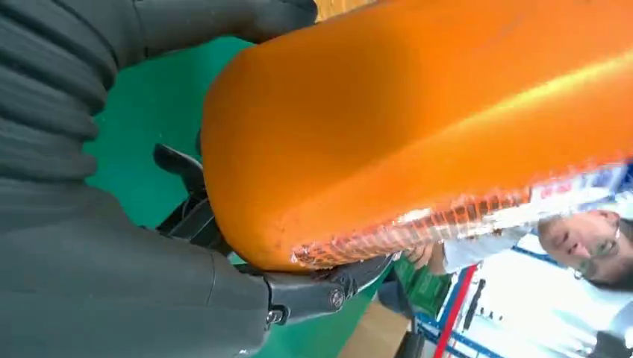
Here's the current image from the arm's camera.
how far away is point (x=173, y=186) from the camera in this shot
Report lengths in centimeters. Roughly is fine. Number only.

28

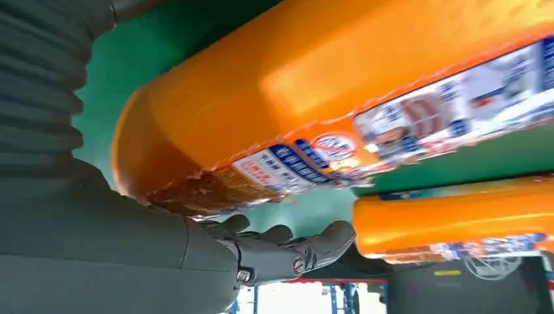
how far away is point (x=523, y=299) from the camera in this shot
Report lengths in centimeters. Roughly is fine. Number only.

73

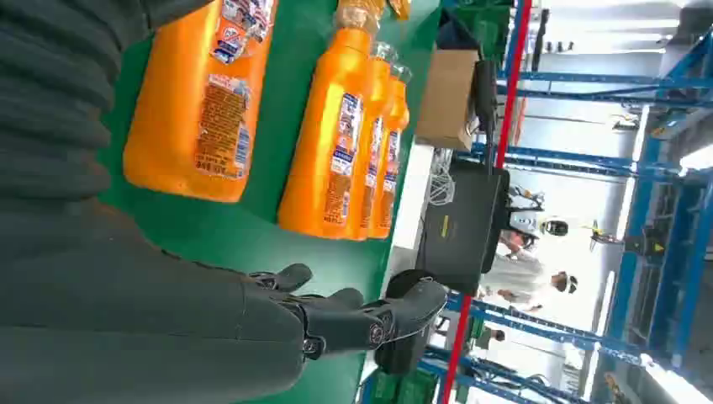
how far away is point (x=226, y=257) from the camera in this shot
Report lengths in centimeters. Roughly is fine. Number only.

38

